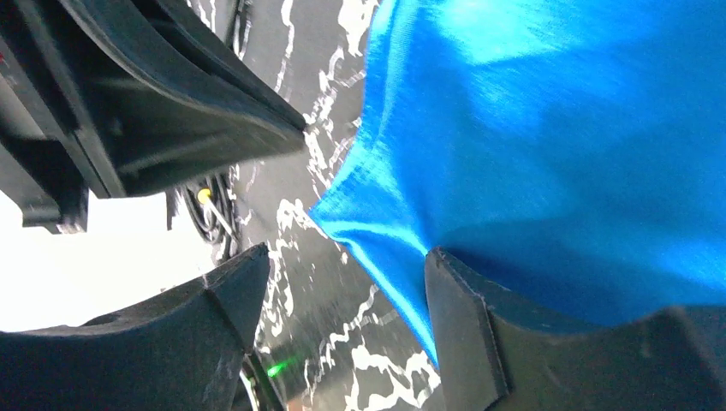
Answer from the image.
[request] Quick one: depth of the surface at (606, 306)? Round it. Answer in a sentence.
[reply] The surface at (606, 306) appears at a camera distance of 11 centimeters.
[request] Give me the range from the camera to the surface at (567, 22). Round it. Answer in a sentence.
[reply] The camera is separated from the surface at (567, 22) by 9 centimeters.
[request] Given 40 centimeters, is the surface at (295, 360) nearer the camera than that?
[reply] Yes.
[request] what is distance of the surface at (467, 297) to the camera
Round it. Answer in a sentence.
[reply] The surface at (467, 297) sits 9 centimeters from the camera.
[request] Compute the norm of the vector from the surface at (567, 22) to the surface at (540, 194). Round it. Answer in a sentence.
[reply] Taking depth into account, the surface at (567, 22) and the surface at (540, 194) are 5 centimeters apart.
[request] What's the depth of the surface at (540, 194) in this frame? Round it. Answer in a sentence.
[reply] The z-distance from the camera to the surface at (540, 194) is 11 centimeters.
